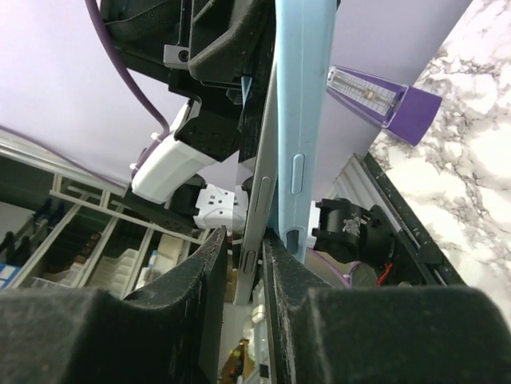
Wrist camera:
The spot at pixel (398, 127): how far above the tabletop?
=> About 4.9cm.
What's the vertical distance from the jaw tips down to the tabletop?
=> About 33.2cm.
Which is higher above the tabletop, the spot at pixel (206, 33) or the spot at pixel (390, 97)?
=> The spot at pixel (206, 33).
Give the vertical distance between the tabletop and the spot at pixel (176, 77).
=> About 39.8cm.
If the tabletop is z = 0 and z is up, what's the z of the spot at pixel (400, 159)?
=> About 0.0cm.
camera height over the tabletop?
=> About 37.0cm.
